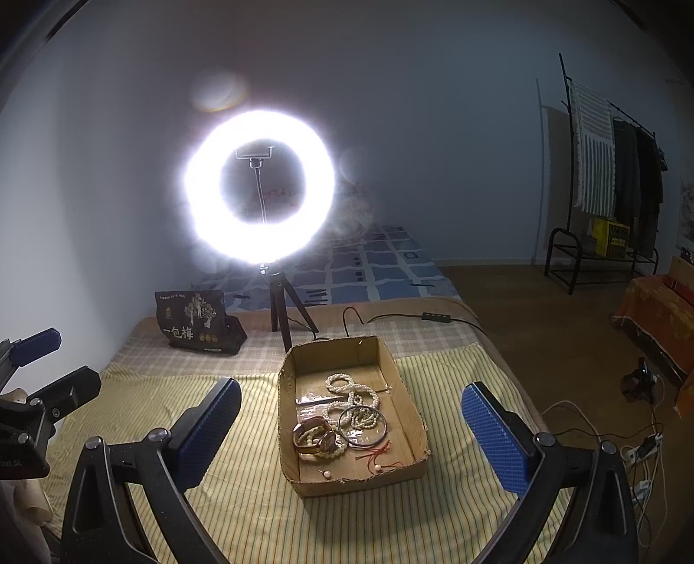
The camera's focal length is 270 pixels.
Of the black snack bag located at [195, 324] and the clothes rack located at [573, 254], the more remote from the camera is the clothes rack.
The distance from the camera to the surface at [366, 285] is 87 cm.
The depth of the shallow cardboard box located at [417, 470] is 26 cm.
In this image, the depth of the surface at [470, 248] is roughly 178 cm.
The camera sees the switch located at [433, 317] at a depth of 62 cm.
Looking at the small tripod located at [282, 312] and the surface at [404, 183], the camera sits closer to the small tripod located at [282, 312].
